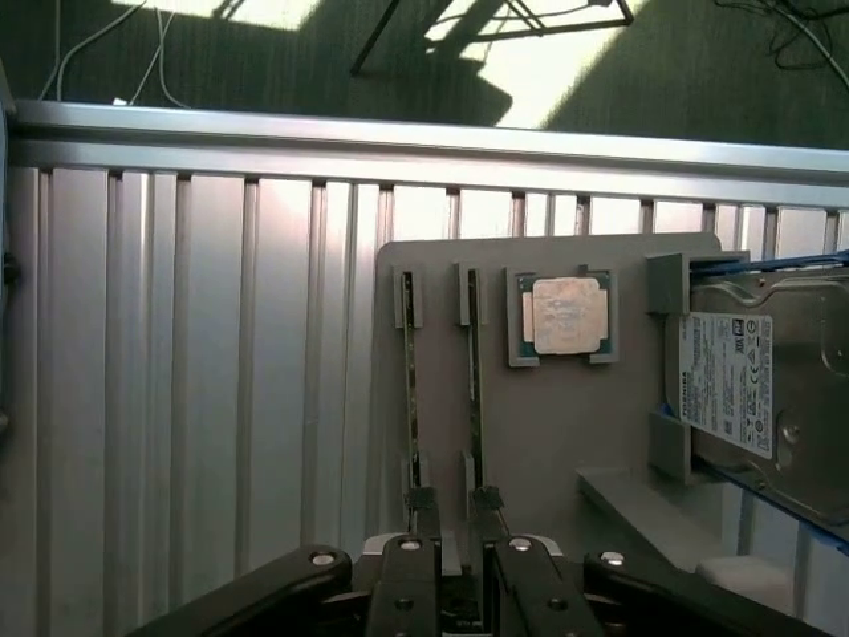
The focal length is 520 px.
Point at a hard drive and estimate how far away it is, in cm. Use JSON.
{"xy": [750, 385], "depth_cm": 23.3}
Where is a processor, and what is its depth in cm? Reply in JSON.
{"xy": [564, 317], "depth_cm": 29.8}
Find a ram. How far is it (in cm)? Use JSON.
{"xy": [474, 385], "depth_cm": 29.6}
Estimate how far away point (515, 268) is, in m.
0.299
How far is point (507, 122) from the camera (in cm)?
114.0
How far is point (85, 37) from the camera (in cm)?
110.3
